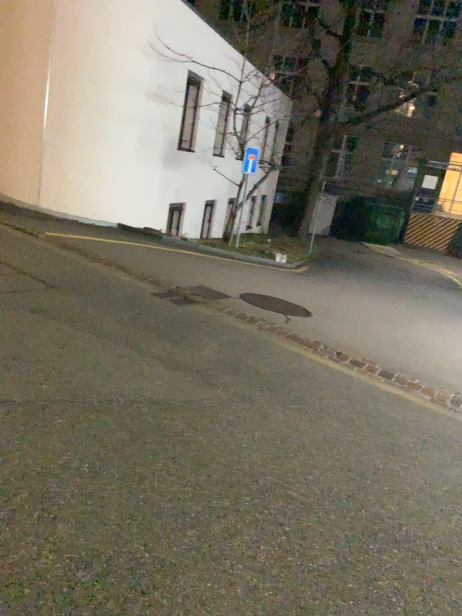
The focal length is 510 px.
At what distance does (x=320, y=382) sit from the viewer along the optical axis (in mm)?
4465

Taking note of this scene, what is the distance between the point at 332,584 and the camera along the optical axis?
7.28ft

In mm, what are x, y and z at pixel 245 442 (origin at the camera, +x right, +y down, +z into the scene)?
(95, 878, 3170)

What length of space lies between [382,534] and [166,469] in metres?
1.16

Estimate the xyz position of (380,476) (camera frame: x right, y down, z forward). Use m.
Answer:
(0.92, 1.07, 3.13)

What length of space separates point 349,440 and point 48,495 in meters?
2.02

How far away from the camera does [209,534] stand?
7.64 ft

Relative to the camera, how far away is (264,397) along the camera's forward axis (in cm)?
389

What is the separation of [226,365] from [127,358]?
84cm

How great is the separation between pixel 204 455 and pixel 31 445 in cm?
94

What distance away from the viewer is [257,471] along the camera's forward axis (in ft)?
9.48

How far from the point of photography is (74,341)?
407 cm

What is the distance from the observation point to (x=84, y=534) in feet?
7.09

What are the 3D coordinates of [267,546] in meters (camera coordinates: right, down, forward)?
(0.17, 1.12, 2.34)

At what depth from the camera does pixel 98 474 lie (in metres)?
2.56

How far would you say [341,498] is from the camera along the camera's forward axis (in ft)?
9.25

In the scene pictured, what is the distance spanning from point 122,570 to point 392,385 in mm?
3376

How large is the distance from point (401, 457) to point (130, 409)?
1839 millimetres
